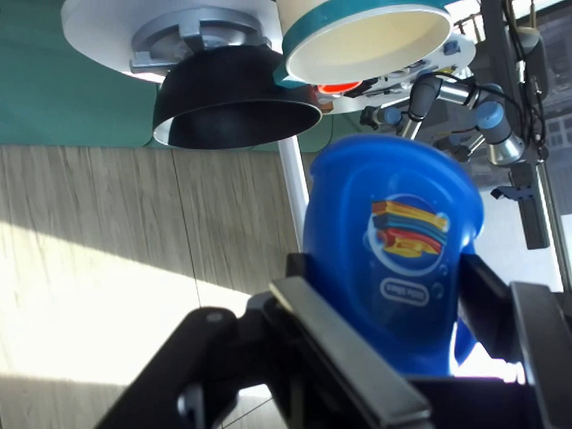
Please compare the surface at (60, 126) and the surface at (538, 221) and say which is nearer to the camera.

surface at (538, 221)

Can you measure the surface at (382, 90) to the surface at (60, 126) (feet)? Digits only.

5.0

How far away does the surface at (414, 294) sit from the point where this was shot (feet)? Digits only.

0.5

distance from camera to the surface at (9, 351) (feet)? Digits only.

5.9

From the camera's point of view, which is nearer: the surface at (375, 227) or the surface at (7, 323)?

surface at (375, 227)

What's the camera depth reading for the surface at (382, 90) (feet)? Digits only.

7.3

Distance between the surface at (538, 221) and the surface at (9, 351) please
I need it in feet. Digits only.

7.1

